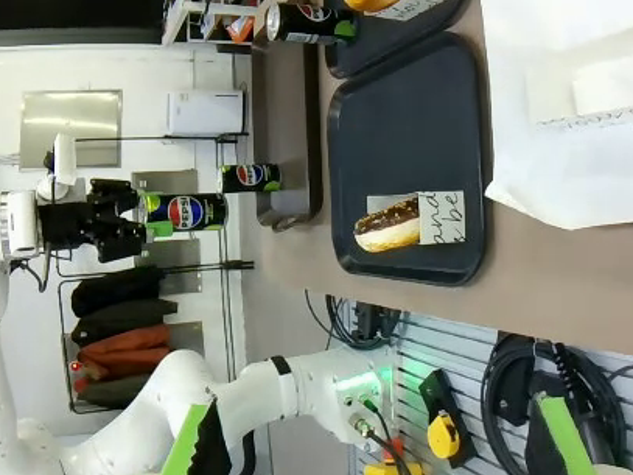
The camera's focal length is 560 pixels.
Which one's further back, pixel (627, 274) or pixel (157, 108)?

pixel (157, 108)

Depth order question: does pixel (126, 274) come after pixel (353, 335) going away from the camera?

yes

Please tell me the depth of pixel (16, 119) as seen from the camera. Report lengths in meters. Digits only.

3.85

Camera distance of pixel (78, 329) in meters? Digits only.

4.45

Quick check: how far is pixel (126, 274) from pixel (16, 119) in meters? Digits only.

1.61

